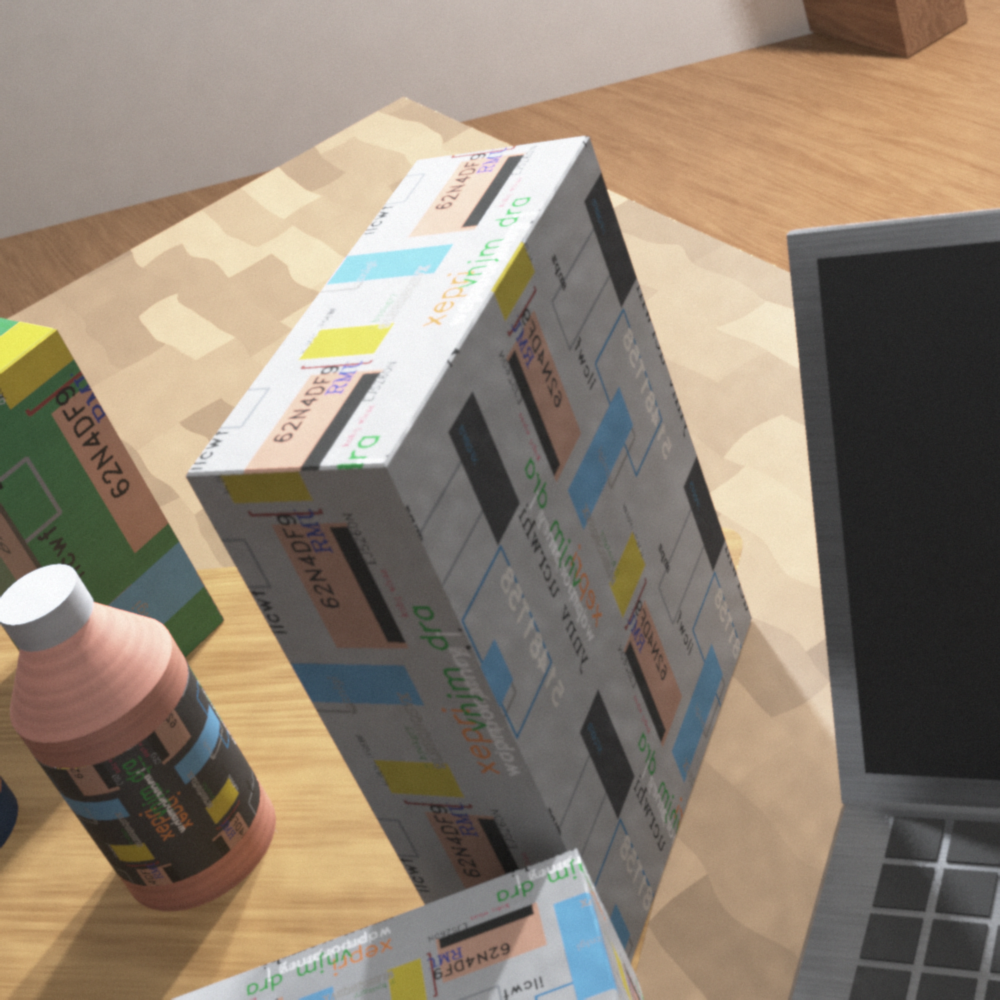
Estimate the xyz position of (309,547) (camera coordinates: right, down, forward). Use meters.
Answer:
(-0.051, 0.013, 0.456)

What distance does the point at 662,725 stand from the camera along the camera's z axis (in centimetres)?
57.4

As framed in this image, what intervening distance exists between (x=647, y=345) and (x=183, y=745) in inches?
8.49

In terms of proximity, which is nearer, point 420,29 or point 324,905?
point 324,905

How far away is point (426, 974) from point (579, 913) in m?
0.047

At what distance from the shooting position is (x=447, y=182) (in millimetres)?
544

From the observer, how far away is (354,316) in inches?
19.39

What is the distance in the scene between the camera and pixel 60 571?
0.591 metres

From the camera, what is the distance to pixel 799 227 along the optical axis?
7.583 feet

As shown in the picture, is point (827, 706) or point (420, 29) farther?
point (420, 29)

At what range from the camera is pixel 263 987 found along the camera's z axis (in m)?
0.500

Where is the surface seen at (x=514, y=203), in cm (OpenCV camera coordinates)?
(0.4, -9.0, 51.5)

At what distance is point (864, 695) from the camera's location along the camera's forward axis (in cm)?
54.2

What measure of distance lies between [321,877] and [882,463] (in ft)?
0.842

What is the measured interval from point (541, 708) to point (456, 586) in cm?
6.1

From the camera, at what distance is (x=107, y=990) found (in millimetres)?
615

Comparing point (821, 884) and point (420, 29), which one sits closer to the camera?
point (821, 884)

